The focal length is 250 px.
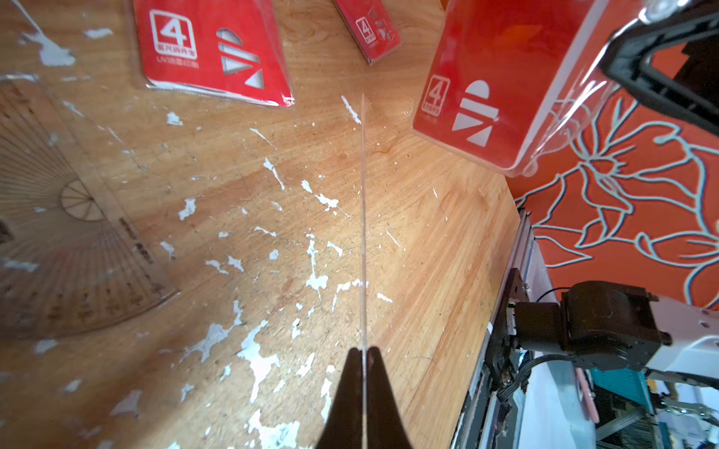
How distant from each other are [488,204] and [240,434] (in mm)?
420

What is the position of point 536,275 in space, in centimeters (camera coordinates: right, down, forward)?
(36.3, 11.5, 53.0)

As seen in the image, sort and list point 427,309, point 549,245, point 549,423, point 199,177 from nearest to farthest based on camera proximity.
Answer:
1. point 199,177
2. point 427,309
3. point 549,423
4. point 549,245

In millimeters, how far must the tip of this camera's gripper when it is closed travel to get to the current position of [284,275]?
79

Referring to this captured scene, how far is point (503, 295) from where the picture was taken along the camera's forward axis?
389mm

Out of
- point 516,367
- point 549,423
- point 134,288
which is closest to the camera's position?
point 134,288

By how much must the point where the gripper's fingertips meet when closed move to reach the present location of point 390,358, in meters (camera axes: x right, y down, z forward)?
(0.021, 0.056, 0.107)

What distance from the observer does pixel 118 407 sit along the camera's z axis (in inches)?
3.85

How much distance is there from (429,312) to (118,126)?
25.7 cm

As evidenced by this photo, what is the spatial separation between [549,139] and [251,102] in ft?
0.581

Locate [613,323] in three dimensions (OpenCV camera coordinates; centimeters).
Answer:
(27.0, 10.8, 27.2)

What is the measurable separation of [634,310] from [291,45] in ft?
1.418

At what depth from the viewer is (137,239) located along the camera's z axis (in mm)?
111

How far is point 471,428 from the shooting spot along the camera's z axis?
0.263 metres

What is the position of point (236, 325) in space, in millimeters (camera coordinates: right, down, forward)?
(-66, 53, 132)

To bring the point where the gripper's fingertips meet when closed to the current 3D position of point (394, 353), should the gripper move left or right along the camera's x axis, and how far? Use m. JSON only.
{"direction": "right", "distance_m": 0.025}

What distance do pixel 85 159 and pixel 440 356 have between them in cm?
28.3

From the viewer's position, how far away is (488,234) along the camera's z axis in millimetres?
395

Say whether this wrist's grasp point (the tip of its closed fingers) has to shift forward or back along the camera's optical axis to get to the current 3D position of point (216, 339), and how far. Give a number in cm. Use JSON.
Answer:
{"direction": "forward", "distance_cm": 2.9}

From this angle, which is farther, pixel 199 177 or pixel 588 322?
pixel 588 322

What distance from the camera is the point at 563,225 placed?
568 millimetres

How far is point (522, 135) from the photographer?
13.9cm

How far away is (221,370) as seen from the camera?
4.84 inches

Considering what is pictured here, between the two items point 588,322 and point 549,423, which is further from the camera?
point 549,423

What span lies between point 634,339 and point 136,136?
1.450 ft

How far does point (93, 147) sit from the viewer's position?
10.8 cm

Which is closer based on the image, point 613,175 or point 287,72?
point 287,72
